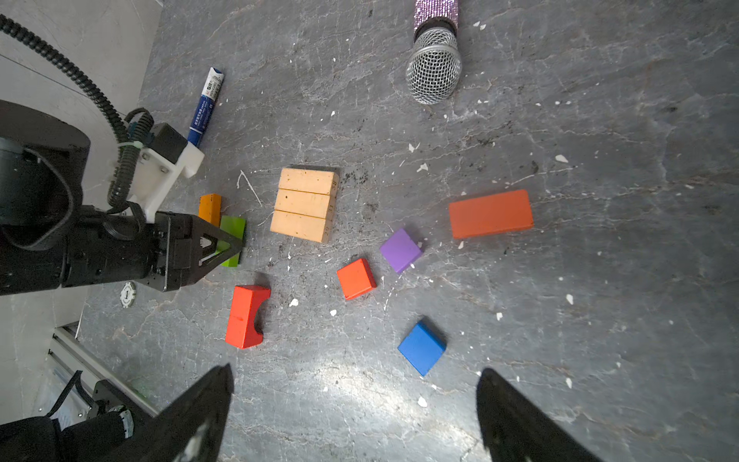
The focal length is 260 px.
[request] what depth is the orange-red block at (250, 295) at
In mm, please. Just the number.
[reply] 289
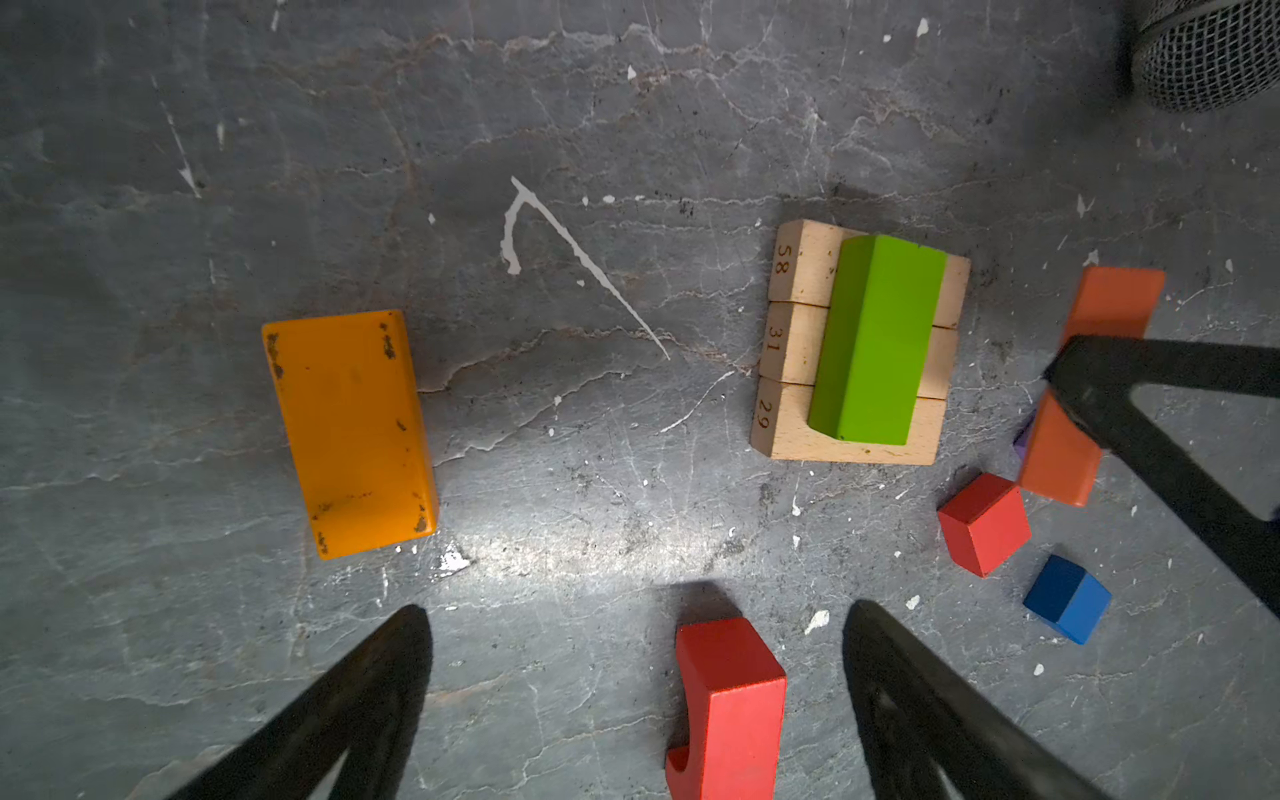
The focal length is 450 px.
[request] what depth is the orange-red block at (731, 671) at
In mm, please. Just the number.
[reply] 151
